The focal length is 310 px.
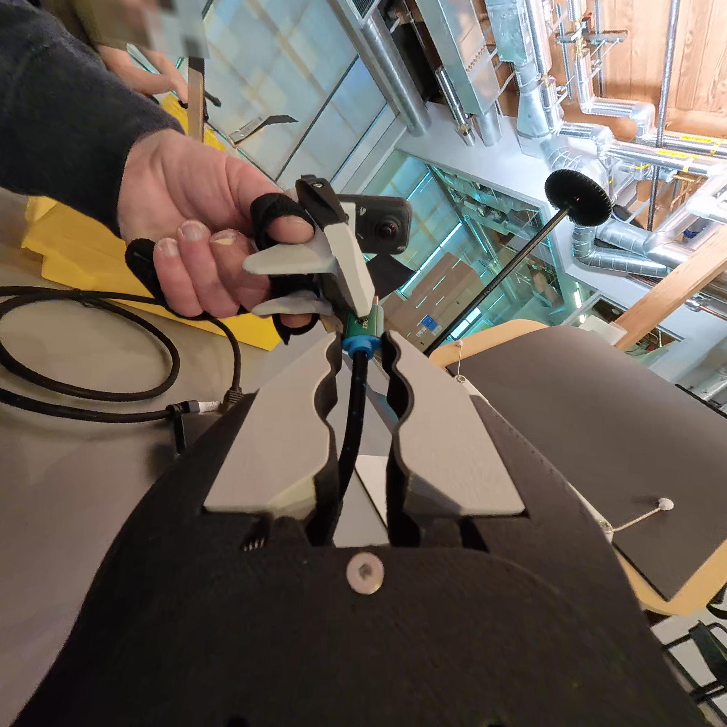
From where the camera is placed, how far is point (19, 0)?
6.41 inches

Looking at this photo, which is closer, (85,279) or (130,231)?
(130,231)

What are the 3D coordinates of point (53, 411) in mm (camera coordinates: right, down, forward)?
(-198, 31, 194)

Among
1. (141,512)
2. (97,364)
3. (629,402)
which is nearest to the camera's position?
(141,512)

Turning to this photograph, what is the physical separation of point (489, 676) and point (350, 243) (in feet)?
0.510

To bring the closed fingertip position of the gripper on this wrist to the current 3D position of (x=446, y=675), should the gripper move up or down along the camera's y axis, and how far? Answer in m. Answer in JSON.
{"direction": "down", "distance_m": 0.056}

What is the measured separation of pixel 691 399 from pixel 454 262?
3.922 metres

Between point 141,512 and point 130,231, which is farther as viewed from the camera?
point 130,231

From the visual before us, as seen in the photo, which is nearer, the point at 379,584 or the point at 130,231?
the point at 379,584

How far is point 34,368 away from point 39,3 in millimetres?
1804

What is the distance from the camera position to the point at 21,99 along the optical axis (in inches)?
6.40

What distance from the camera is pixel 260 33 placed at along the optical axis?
11.986ft

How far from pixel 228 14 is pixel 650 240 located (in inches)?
195.89

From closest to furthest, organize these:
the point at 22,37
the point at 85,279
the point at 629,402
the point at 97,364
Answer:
1. the point at 22,37
2. the point at 97,364
3. the point at 85,279
4. the point at 629,402

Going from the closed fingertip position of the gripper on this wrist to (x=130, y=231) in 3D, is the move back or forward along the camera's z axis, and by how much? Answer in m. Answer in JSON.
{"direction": "forward", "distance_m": 0.042}

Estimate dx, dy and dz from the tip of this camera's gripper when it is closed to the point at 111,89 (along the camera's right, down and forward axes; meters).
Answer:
(-0.148, -0.145, 0.026)

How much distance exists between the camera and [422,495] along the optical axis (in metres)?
0.068

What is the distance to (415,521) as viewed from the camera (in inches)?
2.93

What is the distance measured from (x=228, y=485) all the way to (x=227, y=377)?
32.9cm

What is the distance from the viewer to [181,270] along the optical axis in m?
0.181

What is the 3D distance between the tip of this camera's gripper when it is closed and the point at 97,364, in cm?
24.8

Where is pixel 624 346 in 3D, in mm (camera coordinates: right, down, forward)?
(1959, -127, 2293)

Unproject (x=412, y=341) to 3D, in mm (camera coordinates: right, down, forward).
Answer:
(652, -297, 4085)

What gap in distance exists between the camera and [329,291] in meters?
0.184

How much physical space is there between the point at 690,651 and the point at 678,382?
2528 millimetres

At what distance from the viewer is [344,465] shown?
0.116 metres

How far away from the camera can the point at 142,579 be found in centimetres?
5.2
